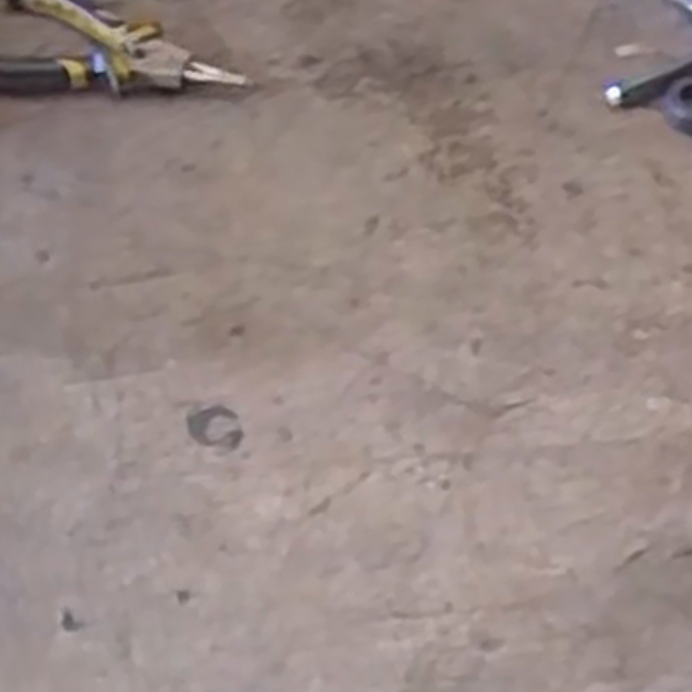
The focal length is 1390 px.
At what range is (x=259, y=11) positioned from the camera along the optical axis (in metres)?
0.772

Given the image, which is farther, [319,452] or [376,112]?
[376,112]

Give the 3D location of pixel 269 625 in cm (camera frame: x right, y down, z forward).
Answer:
(-2.8, 10.2, 50.8)

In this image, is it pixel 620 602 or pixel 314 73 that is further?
pixel 314 73

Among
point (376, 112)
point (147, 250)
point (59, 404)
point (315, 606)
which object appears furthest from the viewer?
point (376, 112)

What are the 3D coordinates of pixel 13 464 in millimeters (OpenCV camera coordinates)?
(-132, 47, 548)

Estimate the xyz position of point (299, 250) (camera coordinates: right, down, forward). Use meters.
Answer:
(-0.021, -0.044, 0.637)

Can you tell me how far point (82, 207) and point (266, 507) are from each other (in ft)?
0.642

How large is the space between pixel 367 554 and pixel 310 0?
368mm

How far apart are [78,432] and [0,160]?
0.596 feet

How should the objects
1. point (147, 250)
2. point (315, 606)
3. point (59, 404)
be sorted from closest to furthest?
point (315, 606) → point (59, 404) → point (147, 250)

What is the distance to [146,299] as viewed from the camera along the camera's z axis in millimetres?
614

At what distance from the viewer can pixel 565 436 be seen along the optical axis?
575mm

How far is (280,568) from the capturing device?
52.5 cm

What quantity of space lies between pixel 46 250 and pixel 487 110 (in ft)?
0.799

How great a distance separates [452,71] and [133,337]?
25.2 centimetres

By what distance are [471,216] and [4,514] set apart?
10.43 inches

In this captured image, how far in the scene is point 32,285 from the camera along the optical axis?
2.024ft

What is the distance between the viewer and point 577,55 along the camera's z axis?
76.2 cm

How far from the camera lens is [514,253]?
649mm

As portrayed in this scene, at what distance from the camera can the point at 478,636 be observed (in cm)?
50.8

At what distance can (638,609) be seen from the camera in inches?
20.62

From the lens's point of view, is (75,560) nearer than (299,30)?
Yes
